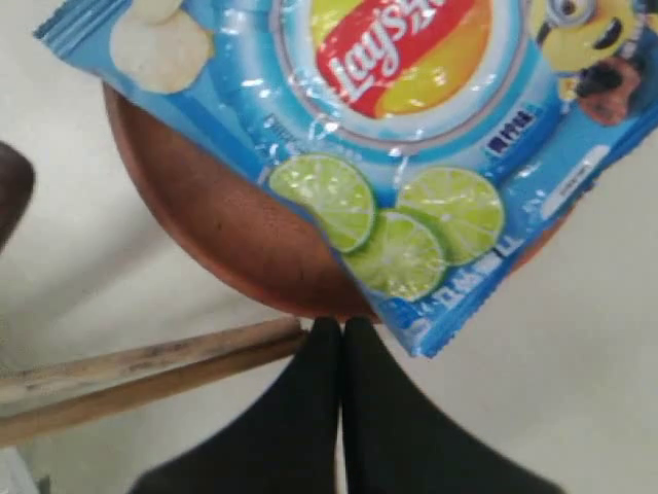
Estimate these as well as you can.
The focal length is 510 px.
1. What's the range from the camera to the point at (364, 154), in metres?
0.117 metres
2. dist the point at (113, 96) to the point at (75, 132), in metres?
0.029 metres
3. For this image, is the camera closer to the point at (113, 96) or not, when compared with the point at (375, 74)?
no
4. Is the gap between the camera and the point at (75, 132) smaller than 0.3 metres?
yes
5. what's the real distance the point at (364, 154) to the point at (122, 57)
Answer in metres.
0.062 metres
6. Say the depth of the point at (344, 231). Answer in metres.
0.122 metres
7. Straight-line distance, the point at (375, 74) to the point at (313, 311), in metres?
0.075 metres
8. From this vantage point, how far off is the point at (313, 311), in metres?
0.158 metres
